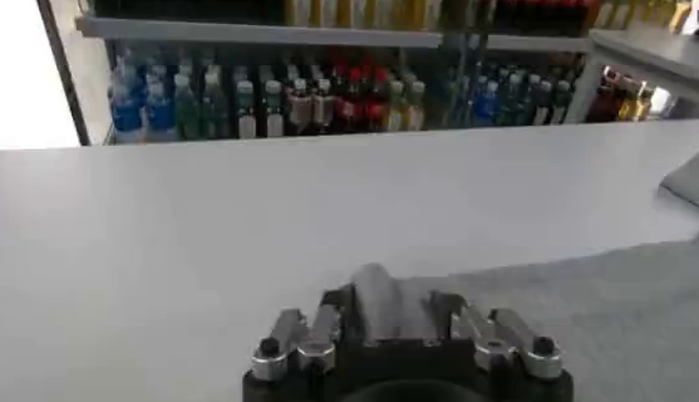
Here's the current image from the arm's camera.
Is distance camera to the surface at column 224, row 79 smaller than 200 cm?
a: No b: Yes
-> b: Yes
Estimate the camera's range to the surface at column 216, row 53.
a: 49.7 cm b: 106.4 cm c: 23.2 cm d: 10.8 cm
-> b: 106.4 cm
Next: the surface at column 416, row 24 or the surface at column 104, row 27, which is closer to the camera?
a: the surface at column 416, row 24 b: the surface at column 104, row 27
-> b: the surface at column 104, row 27
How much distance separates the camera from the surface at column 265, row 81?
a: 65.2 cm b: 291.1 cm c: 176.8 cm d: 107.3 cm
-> d: 107.3 cm
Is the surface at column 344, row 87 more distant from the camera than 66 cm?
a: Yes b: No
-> a: Yes
